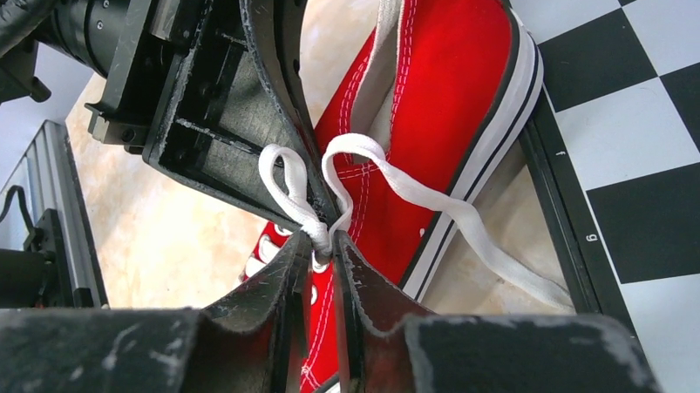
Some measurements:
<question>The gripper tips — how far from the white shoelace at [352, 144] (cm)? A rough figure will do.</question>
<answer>Estimated at 4 cm.</answer>
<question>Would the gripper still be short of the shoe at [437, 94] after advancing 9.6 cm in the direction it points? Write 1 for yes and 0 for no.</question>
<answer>0</answer>
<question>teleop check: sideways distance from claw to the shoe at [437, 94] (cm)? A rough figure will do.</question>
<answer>Close to 5 cm to the right.</answer>
